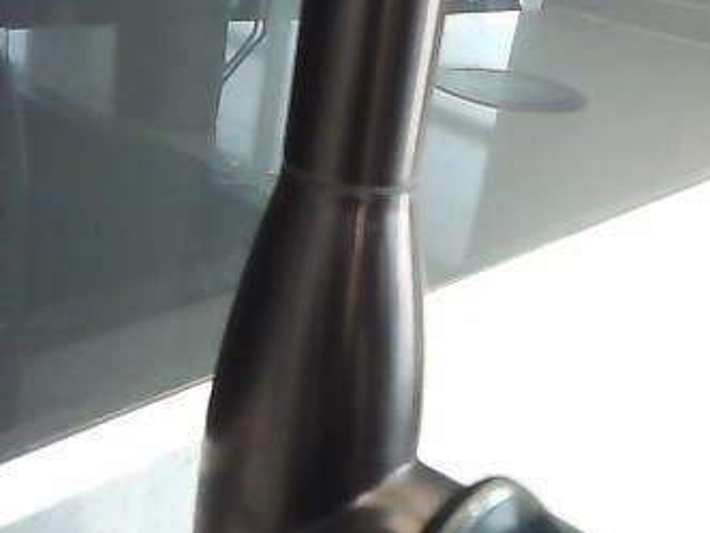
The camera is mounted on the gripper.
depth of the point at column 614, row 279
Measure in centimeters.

41.1 cm, roughly.

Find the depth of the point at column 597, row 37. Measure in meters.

0.373 m.

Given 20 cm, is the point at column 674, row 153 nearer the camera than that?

nope

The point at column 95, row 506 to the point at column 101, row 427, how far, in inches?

Close to 0.8 in.

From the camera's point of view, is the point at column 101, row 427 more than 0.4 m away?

nope

